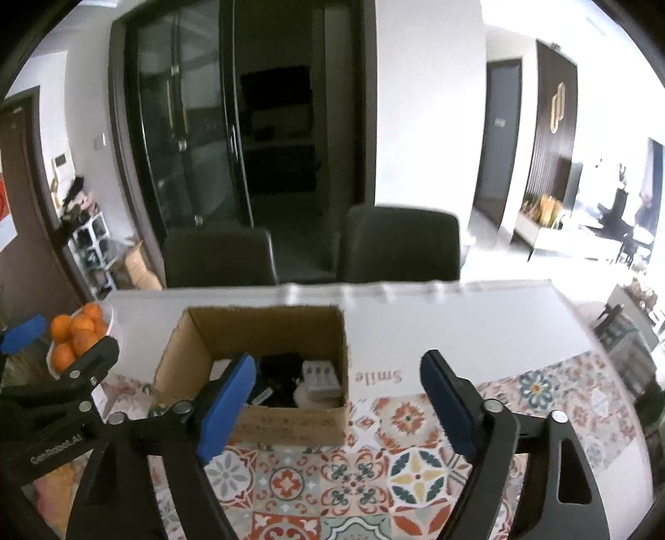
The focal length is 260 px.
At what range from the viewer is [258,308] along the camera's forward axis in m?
0.337

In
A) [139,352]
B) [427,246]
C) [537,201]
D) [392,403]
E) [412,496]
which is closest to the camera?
[412,496]

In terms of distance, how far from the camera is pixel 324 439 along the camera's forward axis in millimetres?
287

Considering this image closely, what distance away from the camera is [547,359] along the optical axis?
0.399m

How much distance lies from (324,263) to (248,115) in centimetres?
215.2

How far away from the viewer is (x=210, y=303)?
0.573 m

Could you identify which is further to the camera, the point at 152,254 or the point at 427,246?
the point at 152,254

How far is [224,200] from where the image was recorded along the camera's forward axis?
1.396m

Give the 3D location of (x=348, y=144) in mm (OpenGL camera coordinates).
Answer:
(73, 819, -1324)

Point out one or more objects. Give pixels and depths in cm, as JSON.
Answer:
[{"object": "white table", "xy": [457, 320], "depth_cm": 51.1}, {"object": "white battery charger", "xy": [319, 374], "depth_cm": 37.4}, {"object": "patterned cloth", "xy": [374, 478], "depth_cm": 28.0}]

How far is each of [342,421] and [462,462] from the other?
0.221 metres

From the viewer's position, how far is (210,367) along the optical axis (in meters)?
0.388

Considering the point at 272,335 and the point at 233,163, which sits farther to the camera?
the point at 233,163

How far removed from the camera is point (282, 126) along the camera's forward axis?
2.532 m

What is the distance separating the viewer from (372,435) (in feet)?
1.096

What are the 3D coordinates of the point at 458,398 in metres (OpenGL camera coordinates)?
(0.044, -0.040, -0.079)

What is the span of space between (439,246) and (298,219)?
207.6 cm

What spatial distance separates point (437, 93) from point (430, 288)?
3.505 feet
